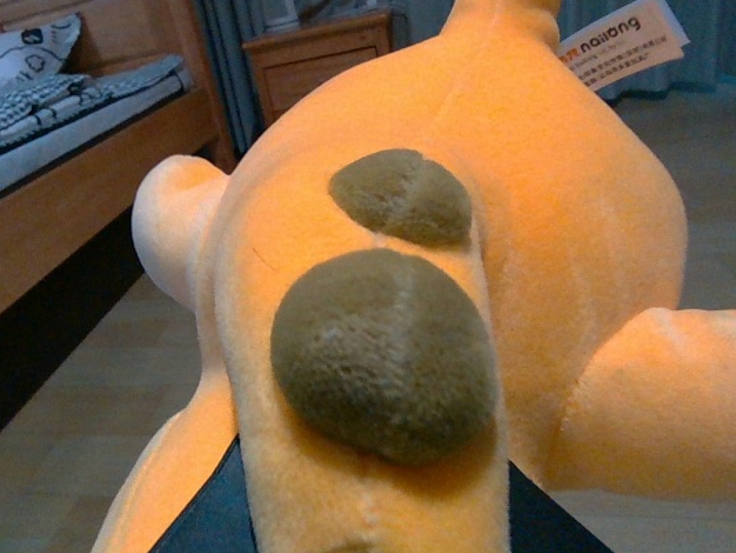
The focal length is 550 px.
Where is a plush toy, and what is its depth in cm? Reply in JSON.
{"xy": [434, 170], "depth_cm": 7.3}
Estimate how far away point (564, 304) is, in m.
0.11
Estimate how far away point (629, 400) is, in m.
0.10
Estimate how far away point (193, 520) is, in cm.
6.6
